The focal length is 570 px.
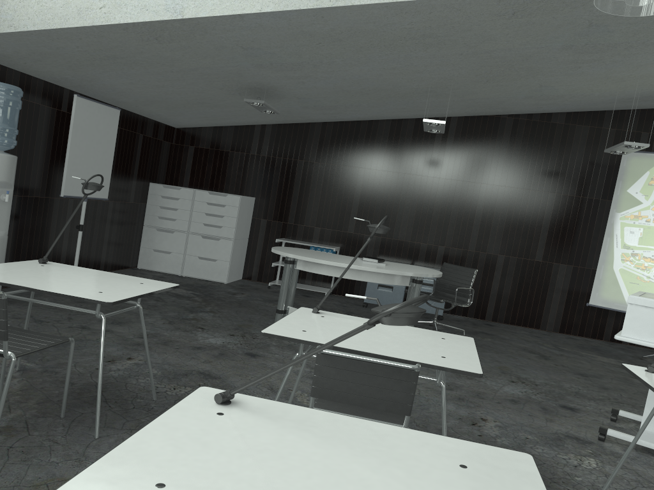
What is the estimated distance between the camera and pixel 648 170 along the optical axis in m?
6.25

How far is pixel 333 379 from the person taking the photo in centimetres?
210

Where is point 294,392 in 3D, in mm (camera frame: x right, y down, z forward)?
(-166, 759, 2921)

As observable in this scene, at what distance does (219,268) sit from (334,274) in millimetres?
2953

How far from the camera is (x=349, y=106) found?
6.71 meters

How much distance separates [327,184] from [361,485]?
6.67 meters

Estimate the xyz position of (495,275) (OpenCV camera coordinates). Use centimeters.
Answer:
(219, 39, 735)

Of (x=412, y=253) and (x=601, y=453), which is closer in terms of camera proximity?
(x=601, y=453)

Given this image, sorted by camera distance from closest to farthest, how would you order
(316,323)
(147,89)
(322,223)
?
(316,323), (147,89), (322,223)

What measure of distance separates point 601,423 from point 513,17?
2.83 m

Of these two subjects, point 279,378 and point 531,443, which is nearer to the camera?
point 531,443

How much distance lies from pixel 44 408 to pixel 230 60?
313 cm

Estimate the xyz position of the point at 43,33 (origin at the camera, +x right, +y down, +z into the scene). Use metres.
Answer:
(-2.03, -1.52, 4.06)

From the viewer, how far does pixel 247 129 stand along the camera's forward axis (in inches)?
311

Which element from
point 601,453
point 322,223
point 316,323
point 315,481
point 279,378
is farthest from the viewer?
point 322,223

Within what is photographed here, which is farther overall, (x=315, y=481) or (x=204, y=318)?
(x=204, y=318)

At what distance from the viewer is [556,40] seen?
4.31 m

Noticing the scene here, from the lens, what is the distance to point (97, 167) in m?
5.71

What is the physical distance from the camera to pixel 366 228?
763 centimetres

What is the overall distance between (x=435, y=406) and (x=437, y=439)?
7.84 feet

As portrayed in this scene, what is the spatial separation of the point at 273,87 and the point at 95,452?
13.6 ft

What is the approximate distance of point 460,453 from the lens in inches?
54.8

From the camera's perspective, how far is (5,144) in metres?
4.42
